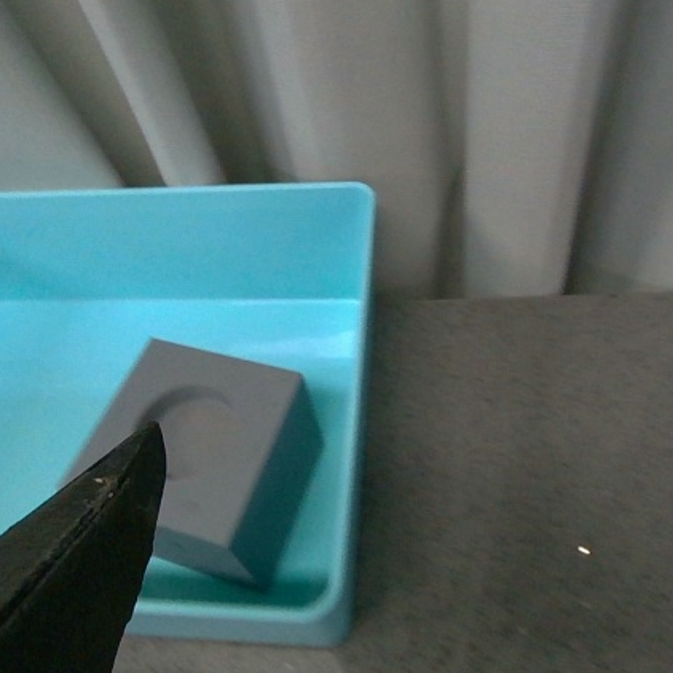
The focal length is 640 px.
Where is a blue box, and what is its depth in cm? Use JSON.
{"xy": [7, 310], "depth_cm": 47.6}
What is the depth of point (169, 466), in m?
0.298
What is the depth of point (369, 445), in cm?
37.9
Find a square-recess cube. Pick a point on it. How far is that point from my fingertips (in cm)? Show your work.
Where the fingertips would meet: pixel (411, 440), depth ~ 10.0 cm
Square-recess cube: pixel (235, 417), depth ~ 30.7 cm
Forward = object depth - fingertip depth = 30.7 - 10.0 = 20.7 cm
Right of the fingertips ~ -6.9 cm
Down from the fingertips ~ 3.5 cm
Distance = sqrt(forward**2 + right**2 + down**2) = sqrt(20.7**2 + (-6.9)**2 + 3.5**2) = 22.1 cm
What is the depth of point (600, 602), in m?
0.313
